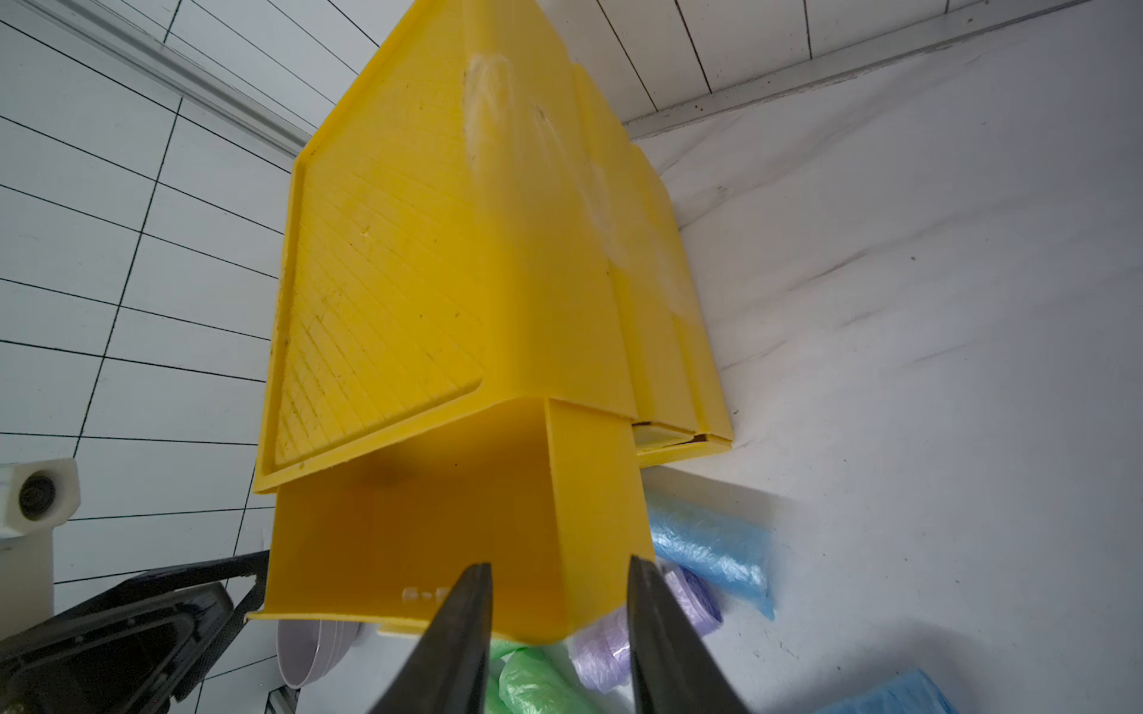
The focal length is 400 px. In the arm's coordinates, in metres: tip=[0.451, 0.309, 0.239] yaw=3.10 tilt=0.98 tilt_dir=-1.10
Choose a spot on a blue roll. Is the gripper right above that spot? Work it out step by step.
Blue roll: pixel (720, 546)
Going straight down, the gripper lands at: (589, 578)
Error right in the picture: about -0.013 m (as if seen from straight overhead; perspective puts the point's pixel right of the landing spot)
Error up in the picture: about -0.003 m
Picture right, in the arm's axes = (cos(yaw), sin(yaw)) = (cos(3.10), sin(3.10)) = (-0.999, 0.042)
Picture up, in the arm's axes = (-sin(yaw), cos(yaw)) = (-0.042, -0.999)
Move = error right * picture right + error up * picture up = -0.013 * (-0.999, 0.042) + (-0.003) * (-0.042, -0.999) = (0.013, 0.002) m
Goal = tip + move = (0.451, 0.309) + (0.013, 0.002) = (0.464, 0.311) m
Distance to move = sqrt(0.013^2 + 0.002^2) = 0.013 m
Lined up (within 0.02 m)? 0.013 < 0.02, so yes
